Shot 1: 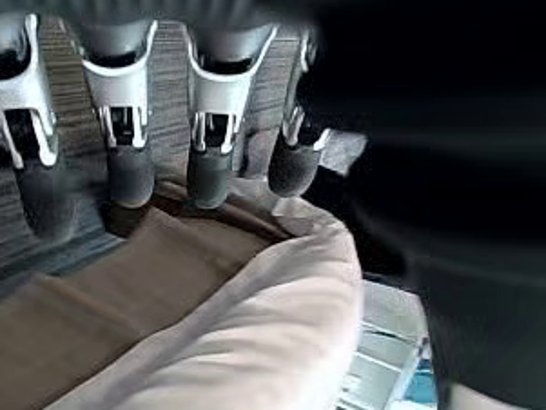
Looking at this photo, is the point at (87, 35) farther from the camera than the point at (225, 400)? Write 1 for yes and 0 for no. 0
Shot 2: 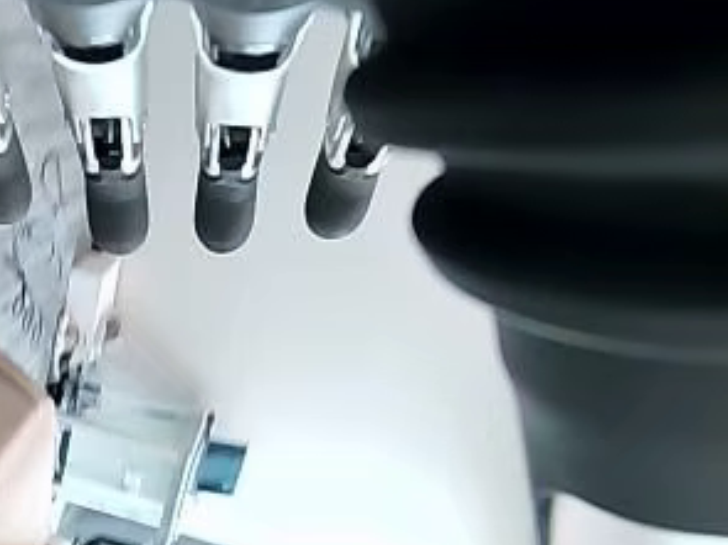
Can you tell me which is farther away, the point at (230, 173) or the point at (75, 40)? The point at (230, 173)
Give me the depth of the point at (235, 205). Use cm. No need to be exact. Approx. 17 centimetres
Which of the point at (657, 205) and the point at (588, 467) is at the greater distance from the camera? The point at (588, 467)
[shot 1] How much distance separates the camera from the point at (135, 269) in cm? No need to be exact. Approx. 78 centimetres
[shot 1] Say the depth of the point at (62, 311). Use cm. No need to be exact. Approx. 64 centimetres
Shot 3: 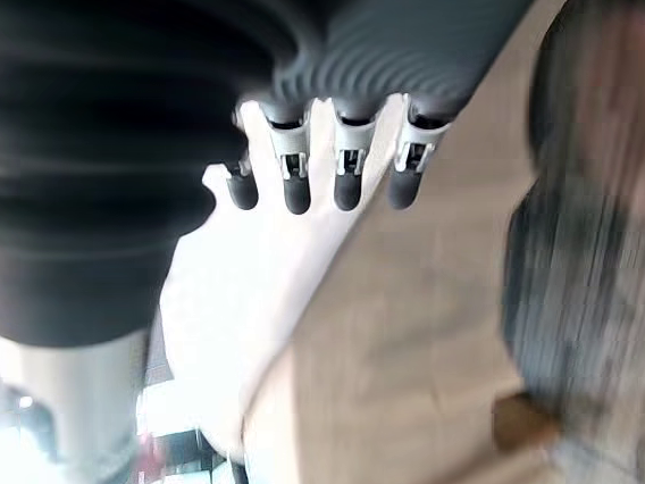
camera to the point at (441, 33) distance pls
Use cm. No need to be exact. Approx. 8 centimetres
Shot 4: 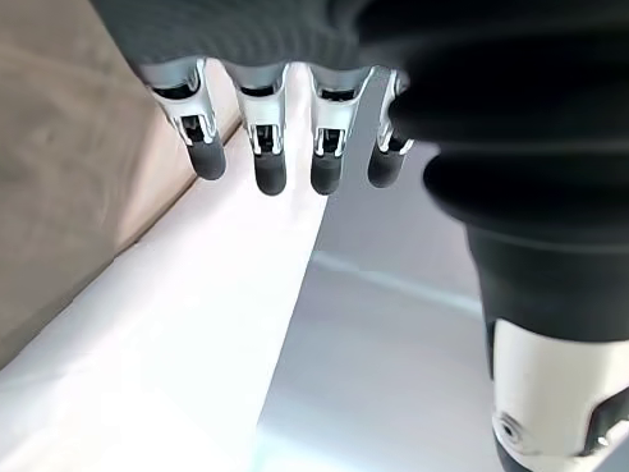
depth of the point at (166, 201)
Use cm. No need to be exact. Approx. 43 centimetres
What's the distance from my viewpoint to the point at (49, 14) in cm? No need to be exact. Approx. 34 centimetres
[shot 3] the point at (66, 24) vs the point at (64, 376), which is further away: The point at (64, 376)
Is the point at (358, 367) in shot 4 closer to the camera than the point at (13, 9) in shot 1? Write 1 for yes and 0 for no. 0
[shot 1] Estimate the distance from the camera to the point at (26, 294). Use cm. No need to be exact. Approx. 66 centimetres
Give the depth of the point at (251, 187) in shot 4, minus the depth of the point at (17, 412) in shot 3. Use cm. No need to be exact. 47 centimetres
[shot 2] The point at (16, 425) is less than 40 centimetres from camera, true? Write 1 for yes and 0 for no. 0
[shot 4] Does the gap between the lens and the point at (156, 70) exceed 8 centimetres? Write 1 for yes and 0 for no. 1
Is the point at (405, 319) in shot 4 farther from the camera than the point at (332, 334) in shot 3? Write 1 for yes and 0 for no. 1
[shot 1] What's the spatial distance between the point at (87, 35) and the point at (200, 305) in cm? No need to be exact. Approx. 63 centimetres
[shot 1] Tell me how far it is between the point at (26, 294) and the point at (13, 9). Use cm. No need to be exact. Approx. 63 centimetres
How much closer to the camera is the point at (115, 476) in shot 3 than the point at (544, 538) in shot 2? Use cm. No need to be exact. 4 centimetres
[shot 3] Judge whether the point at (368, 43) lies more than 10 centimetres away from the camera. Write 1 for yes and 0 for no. 0
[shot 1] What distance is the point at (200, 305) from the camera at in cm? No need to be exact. Approx. 73 centimetres
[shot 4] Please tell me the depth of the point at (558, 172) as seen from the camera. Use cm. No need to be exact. Approx. 7 centimetres
